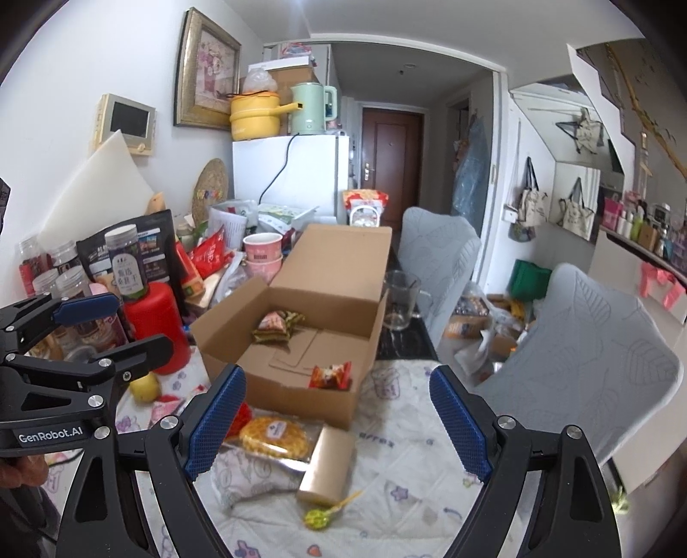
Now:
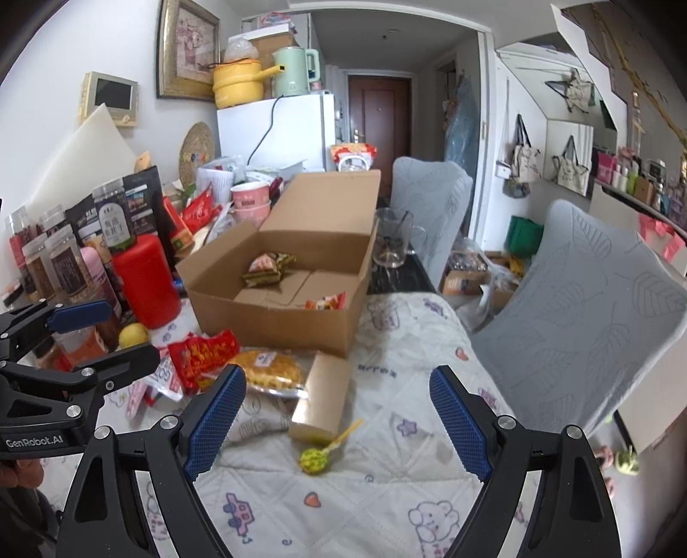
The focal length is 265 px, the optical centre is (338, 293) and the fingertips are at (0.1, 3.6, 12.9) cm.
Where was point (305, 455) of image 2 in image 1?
[310, 515]
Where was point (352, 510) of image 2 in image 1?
out of view
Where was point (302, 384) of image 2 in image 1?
[309, 456]
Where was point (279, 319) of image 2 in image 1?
[290, 394]
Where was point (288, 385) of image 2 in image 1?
[297, 457]
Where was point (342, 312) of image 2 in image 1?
[350, 394]
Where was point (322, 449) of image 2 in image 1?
[325, 510]
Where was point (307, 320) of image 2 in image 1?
[316, 397]
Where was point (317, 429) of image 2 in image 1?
[321, 496]
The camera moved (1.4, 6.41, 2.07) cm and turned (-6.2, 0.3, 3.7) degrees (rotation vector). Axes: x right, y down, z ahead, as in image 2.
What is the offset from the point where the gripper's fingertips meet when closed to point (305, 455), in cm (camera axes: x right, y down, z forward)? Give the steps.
In image 1: (310, 515)
Lens distortion: too large to triangulate
Estimated depth ≈ 21.4 cm
Right of the camera ≈ -3.1 cm
Down from the camera ≈ 15.2 cm
From the fingertips = (right, down, depth) − fingertips = (-3.1, 15.2, 21.4) − (0.1, 3.6, 12.9) = (-3.2, 11.6, 8.5) cm
Between the fingers? no
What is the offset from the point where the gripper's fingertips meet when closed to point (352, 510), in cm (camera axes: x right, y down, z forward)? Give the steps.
In image 1: out of view, so can't triangulate
Estimated depth ≈ 17.4 cm
Right of the camera ≈ 1.2 cm
Down from the camera ≈ 19.1 cm
From the fingertips = (right, down, depth) − fingertips = (1.2, 19.1, 17.4) − (0.1, 3.6, 12.9) = (1.1, 15.5, 4.5) cm
Between the fingers? no
